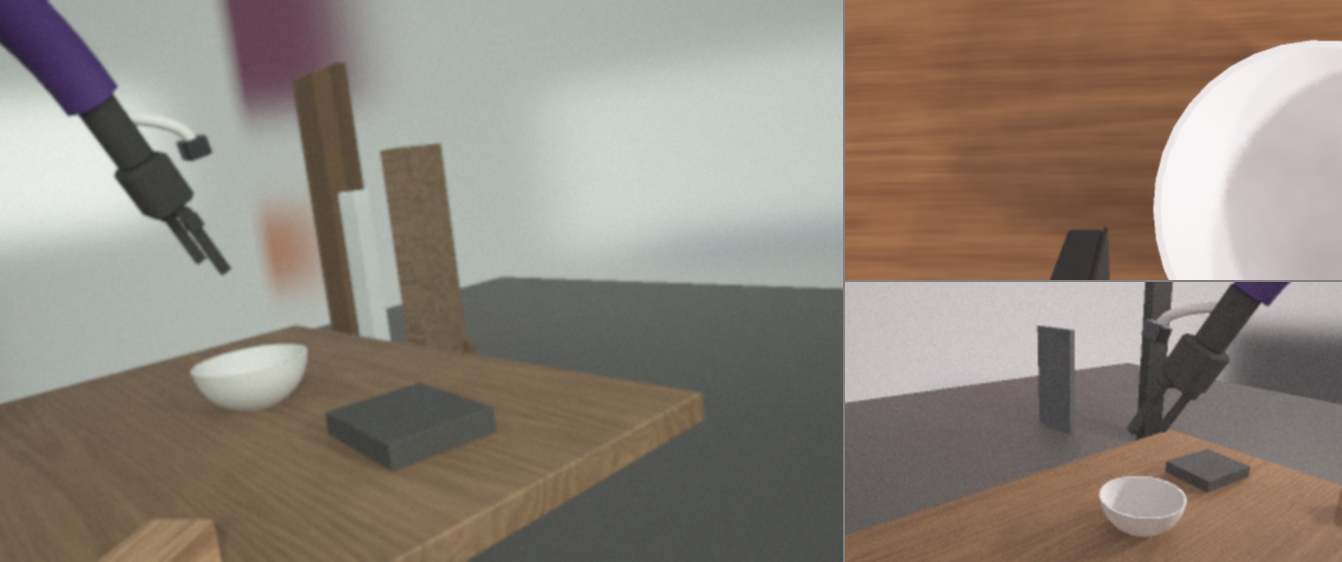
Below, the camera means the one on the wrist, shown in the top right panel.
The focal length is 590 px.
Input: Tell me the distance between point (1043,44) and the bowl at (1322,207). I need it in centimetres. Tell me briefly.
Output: Estimated: 17.7 cm.
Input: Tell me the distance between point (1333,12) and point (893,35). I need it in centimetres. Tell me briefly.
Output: Estimated: 25.9 cm.
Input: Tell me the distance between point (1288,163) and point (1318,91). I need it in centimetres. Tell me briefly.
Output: Estimated: 4.1 cm.
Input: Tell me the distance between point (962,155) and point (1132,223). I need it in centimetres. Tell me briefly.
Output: Estimated: 10.5 cm.
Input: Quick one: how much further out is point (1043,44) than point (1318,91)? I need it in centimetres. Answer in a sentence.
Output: The gap is 7.6 cm.
